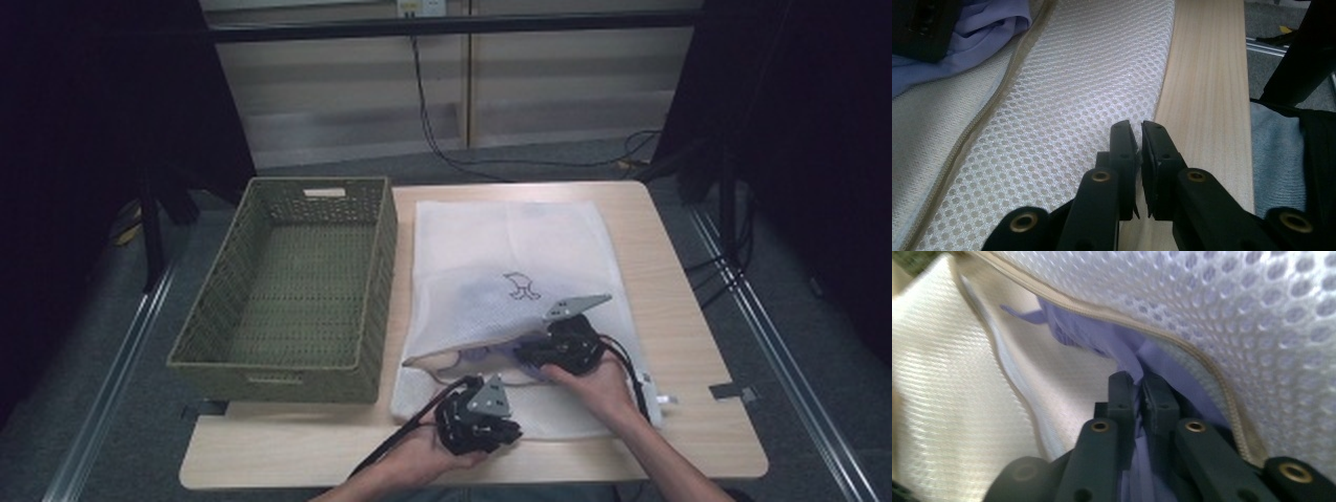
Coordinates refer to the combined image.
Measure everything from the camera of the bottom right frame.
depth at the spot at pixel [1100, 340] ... 0.108 m
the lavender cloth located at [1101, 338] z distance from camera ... 0.107 m
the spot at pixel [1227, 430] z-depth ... 0.080 m
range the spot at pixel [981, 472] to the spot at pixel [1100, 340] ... 0.094 m
